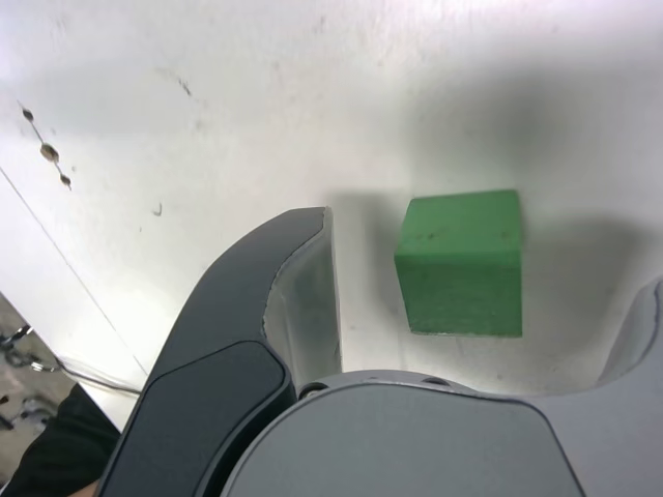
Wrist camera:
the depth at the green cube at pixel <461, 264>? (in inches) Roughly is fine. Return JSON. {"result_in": 5}
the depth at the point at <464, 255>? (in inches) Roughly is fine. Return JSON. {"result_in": 5}
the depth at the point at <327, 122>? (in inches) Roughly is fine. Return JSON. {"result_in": 6}
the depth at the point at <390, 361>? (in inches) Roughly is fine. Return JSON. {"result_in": 9}
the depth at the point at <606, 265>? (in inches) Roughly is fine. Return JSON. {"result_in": 6}
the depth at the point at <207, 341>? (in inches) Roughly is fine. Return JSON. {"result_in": 3}
